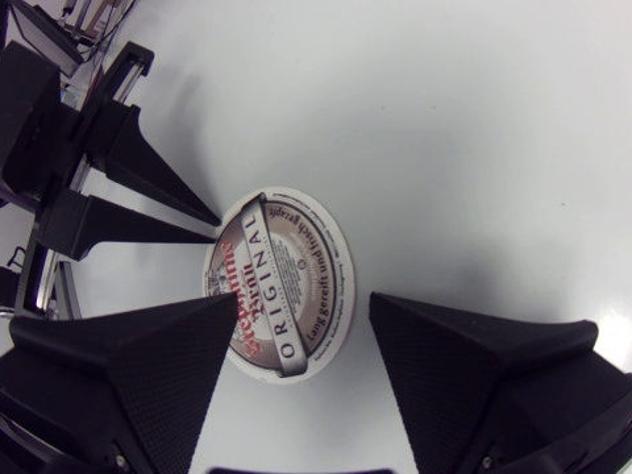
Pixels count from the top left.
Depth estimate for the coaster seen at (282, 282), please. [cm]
14.3 centimetres, roughly.

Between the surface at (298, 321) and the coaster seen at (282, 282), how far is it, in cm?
Close to 2.1 centimetres.

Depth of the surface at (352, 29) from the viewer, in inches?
About 5.3 inches.

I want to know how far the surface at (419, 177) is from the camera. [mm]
I'd say 111 millimetres.

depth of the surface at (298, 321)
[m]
Maybe 0.135 metres.

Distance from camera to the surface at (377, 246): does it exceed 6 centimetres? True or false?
True

